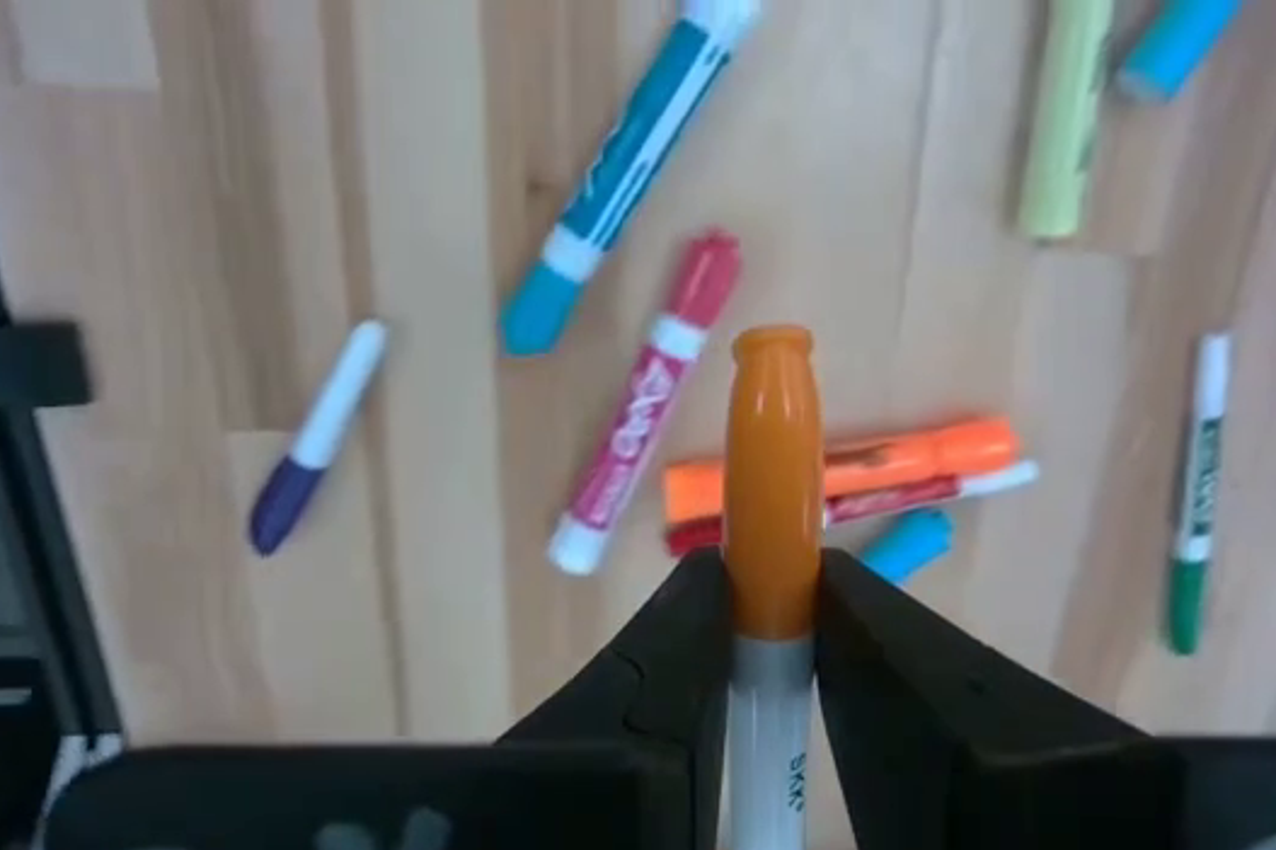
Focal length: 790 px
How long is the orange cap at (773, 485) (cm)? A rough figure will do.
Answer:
4 centimeters
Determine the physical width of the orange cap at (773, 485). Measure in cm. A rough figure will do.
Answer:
1 centimeter
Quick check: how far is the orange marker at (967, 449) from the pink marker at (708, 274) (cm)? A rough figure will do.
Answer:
11 centimeters
